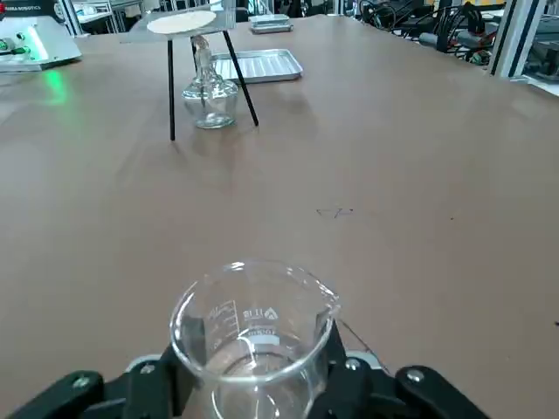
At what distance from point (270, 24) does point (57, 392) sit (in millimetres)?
1330

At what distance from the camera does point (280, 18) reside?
49.13 inches

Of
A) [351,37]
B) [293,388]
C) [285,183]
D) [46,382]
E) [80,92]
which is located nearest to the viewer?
[293,388]

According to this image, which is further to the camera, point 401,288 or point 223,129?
point 223,129

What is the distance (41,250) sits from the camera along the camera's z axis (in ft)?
0.897

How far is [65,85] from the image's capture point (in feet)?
2.395

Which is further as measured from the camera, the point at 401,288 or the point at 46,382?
the point at 401,288

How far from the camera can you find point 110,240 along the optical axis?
11.01 inches

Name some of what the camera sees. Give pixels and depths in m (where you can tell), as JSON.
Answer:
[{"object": "tripod", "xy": [238, 72]}, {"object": "alcohol lamp", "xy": [208, 92], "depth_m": 0.445}, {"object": "beaker", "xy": [254, 335]}]

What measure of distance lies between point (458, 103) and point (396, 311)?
422mm

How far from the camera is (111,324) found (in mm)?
210

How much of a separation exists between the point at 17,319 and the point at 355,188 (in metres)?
0.280

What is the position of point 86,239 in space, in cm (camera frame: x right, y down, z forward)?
(-16.3, 2.4, 28.2)

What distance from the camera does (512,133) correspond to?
410 mm

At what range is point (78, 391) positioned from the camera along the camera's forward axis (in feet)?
0.309

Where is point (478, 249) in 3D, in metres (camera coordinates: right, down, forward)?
(0.146, 0.028, 0.248)

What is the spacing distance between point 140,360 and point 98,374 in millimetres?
12

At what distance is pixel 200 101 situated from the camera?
0.449m
